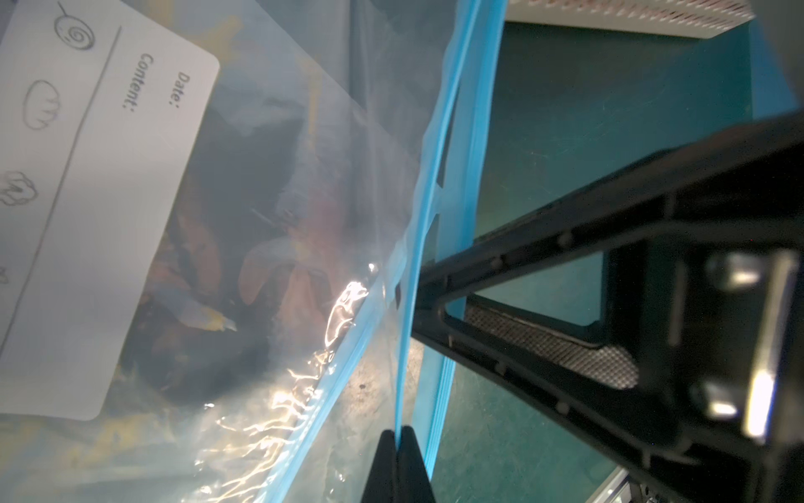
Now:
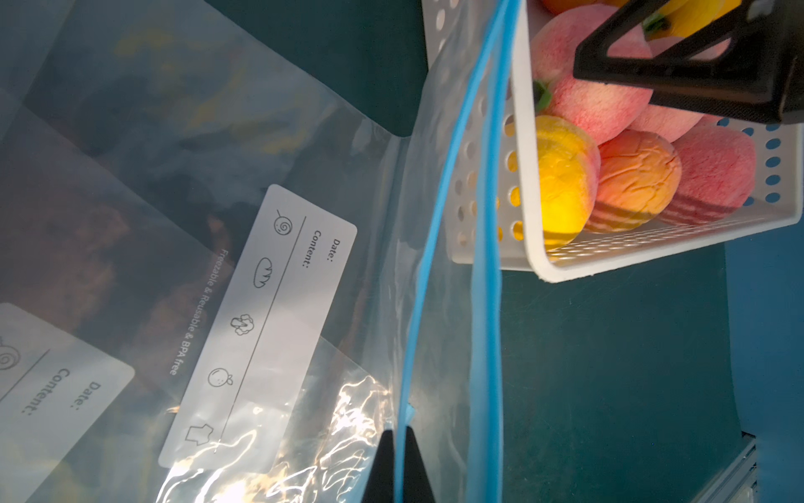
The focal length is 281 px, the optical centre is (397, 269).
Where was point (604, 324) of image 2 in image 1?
[638, 138]
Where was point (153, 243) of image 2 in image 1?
out of view
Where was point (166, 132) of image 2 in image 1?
out of view
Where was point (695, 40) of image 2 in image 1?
moved
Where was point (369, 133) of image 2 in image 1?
out of view
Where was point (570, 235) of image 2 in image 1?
out of view
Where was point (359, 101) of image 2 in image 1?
out of view
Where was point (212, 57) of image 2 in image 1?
out of view
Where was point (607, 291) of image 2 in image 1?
[640, 100]
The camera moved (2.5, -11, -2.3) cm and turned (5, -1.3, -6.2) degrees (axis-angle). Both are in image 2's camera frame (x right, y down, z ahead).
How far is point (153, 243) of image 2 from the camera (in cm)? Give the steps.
In image 1: out of view, so can't triangulate
Depth: about 12.8 cm
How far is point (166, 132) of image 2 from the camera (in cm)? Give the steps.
In image 1: out of view, so can't triangulate
Depth: about 12.8 cm
